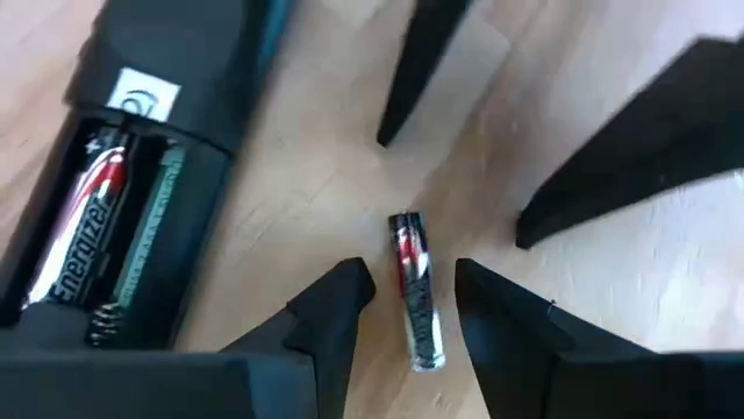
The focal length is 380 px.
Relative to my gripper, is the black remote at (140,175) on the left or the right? left
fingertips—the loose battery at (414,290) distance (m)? 0.006
